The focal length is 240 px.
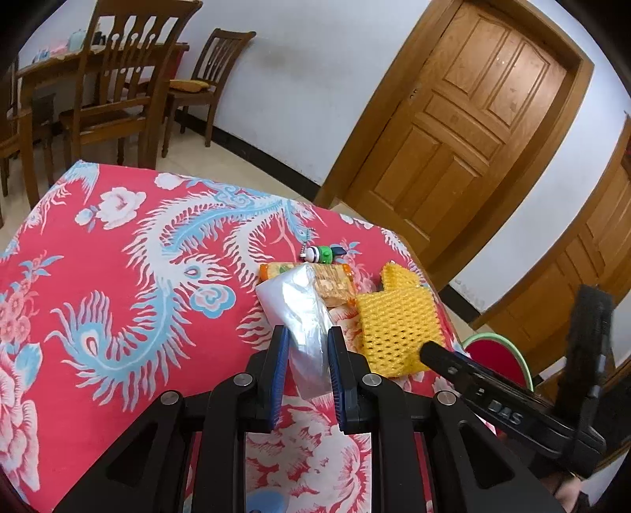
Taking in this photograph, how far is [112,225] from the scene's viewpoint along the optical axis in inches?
7.02

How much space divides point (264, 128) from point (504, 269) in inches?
69.24

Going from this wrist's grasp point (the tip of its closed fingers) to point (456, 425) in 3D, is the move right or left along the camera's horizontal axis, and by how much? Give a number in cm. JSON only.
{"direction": "right", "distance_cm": 4.4}

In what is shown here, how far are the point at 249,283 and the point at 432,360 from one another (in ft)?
0.544

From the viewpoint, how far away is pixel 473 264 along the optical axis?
1215 millimetres

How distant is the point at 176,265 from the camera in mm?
189

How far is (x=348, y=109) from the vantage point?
1.126m

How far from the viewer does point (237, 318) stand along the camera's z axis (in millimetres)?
184

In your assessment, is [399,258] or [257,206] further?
[399,258]

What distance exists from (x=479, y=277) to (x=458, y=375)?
1.436m

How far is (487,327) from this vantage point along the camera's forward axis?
147.0 centimetres

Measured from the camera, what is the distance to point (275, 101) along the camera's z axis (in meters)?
1.261

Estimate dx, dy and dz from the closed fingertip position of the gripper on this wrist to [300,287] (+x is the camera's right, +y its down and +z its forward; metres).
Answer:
(-0.005, -0.026, 0.003)

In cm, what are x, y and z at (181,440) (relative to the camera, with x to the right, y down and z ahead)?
(-3.9, 5.1, 5.3)

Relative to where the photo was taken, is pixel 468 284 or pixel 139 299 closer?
pixel 139 299

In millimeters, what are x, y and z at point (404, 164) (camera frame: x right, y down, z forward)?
(601, -675, 1367)

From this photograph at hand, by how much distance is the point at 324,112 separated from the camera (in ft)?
3.914

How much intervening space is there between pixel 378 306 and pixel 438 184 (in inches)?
56.77

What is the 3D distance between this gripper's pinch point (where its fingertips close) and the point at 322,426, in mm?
81

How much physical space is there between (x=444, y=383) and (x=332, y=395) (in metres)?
0.149

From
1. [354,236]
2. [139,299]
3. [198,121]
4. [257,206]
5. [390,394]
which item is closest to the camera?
[390,394]

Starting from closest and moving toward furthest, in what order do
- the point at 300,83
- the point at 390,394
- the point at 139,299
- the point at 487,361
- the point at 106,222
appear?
1. the point at 390,394
2. the point at 139,299
3. the point at 106,222
4. the point at 487,361
5. the point at 300,83

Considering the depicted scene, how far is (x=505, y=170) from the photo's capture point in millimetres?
1018

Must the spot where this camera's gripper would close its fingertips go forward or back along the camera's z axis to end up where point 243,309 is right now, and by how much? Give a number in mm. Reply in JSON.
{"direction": "forward", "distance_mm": 62}

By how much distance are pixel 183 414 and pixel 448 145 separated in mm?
1620

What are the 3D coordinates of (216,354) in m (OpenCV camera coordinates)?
(-0.066, 0.060, 0.157)

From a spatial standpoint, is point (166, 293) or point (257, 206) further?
point (257, 206)
